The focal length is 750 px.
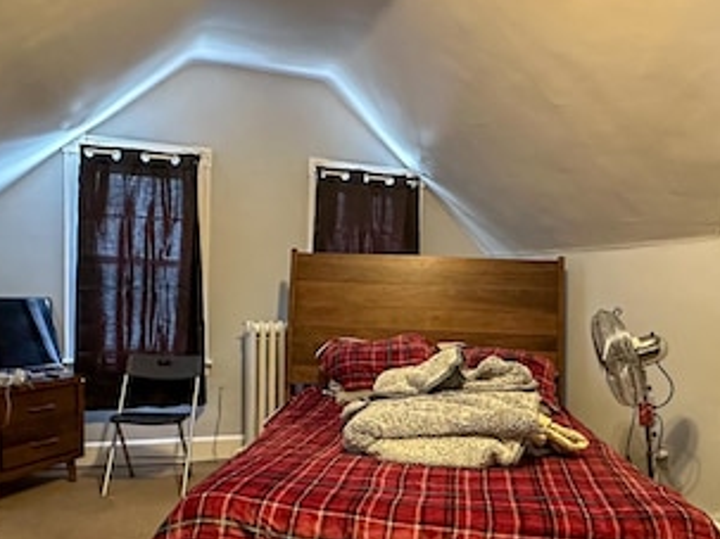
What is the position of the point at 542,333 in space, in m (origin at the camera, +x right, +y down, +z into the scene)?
(0.98, 0.35, 3.97)

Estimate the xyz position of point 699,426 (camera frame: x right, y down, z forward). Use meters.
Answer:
(1.42, 0.66, 3.04)

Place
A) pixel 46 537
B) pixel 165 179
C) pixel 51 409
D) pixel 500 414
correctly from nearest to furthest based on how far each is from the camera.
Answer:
1. pixel 500 414
2. pixel 46 537
3. pixel 51 409
4. pixel 165 179

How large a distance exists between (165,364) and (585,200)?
2316mm

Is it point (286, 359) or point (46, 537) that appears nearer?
point (46, 537)

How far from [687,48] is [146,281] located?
3.09m

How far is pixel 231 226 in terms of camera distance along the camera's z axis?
4.63 m

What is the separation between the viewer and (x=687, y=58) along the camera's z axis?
2.43m

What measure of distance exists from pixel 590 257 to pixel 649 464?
1.20 meters

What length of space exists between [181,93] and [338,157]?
1004mm

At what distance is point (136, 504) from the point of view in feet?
11.5

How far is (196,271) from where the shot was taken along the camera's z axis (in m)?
4.47

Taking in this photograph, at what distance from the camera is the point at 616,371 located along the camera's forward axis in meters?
3.03

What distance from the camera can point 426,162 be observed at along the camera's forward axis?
4.64 m

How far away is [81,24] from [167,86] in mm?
1770

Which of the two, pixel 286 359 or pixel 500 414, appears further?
pixel 286 359

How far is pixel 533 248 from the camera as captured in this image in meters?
4.43

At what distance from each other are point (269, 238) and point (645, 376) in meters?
2.46

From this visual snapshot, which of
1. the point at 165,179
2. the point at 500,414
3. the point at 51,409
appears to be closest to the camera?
the point at 500,414

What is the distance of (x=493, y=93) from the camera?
134 inches

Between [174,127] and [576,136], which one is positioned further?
[174,127]

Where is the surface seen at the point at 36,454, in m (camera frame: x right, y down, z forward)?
(-1.55, 0.90, 3.58)

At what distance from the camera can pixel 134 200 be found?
439 cm
